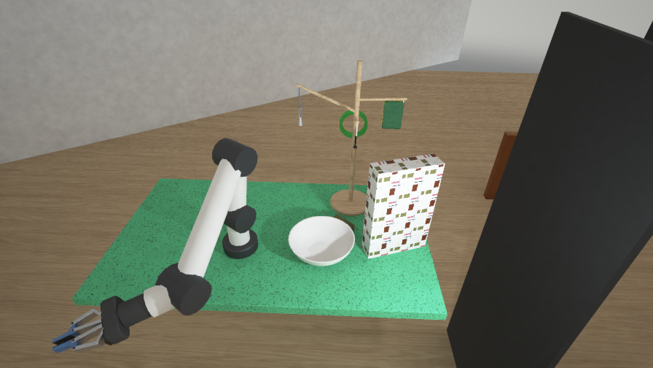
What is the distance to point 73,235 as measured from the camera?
7.815 feet

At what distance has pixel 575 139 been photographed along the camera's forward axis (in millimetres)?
909

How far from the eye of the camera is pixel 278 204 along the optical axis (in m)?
1.23

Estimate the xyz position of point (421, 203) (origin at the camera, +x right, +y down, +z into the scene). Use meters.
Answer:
(0.257, 0.052, 0.963)

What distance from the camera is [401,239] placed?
1.02 m

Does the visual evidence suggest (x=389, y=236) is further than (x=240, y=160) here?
Yes

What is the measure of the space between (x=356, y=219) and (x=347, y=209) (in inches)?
1.79

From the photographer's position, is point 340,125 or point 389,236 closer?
point 389,236

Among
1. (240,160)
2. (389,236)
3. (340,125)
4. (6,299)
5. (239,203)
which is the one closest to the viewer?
(240,160)

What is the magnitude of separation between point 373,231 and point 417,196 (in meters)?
0.15

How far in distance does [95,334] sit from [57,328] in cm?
152.0

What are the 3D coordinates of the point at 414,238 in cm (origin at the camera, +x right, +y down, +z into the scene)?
(25.5, 15.8, 103.8)

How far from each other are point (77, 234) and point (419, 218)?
238.9 cm

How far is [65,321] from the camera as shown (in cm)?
186.2

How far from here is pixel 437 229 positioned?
2.48 m

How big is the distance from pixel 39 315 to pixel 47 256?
1.539ft

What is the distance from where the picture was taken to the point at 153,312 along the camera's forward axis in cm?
71.3

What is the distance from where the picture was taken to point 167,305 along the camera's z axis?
2.360ft

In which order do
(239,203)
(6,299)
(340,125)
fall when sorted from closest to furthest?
(239,203), (340,125), (6,299)

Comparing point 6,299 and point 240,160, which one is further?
point 6,299

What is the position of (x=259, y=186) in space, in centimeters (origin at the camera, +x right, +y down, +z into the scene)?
(-24.5, 0.9, 131.2)

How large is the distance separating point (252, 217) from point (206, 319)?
1176 mm

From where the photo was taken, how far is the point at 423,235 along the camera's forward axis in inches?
41.07
